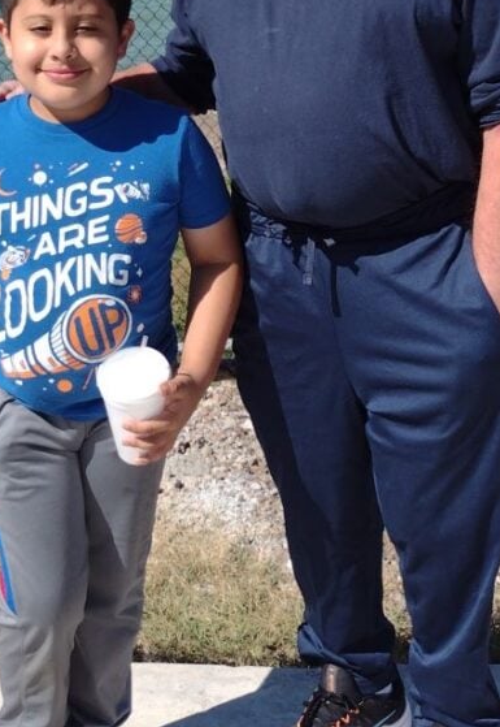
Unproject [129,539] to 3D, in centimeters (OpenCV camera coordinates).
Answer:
(-23, 33, 245)

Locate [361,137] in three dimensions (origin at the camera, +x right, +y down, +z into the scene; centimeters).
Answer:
(19, -39, 221)

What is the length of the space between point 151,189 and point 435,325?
0.57 m

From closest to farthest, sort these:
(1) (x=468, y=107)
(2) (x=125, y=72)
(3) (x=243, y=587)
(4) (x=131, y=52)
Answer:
(1) (x=468, y=107) < (2) (x=125, y=72) < (3) (x=243, y=587) < (4) (x=131, y=52)

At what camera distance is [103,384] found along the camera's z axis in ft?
7.22

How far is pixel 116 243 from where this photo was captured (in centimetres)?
230

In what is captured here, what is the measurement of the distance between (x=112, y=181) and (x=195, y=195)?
160mm

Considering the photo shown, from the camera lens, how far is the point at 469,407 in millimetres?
2370

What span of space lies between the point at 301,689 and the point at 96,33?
1.65m

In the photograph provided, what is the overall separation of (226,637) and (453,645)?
1081 millimetres

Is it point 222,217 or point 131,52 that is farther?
point 131,52

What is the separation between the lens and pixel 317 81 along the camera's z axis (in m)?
2.20

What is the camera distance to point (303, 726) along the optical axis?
2802 mm

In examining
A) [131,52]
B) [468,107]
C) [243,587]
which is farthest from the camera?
[131,52]

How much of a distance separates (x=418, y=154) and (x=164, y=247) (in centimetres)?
49

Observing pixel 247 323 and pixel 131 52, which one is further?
pixel 131 52

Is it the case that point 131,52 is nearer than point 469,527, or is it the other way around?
point 469,527

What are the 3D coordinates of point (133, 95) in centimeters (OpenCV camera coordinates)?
(-22, -50, 237)

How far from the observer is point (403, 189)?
2.27 metres

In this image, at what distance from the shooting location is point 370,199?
7.47ft

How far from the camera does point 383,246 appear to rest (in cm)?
235

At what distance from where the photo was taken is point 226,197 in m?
2.41

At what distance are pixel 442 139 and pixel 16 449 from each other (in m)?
0.94
